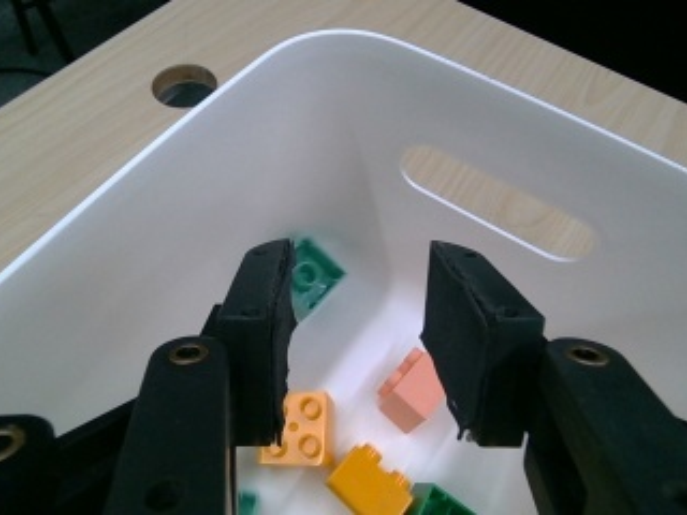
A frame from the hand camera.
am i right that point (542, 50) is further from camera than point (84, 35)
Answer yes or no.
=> No
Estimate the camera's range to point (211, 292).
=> 20.5 centimetres
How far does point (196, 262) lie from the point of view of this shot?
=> 18.1 centimetres
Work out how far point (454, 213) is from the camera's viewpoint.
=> 21.1 centimetres
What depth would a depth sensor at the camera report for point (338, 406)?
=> 24.0 centimetres
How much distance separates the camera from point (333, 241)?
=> 25.7 centimetres
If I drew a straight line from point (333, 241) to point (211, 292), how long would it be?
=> 7.9 centimetres
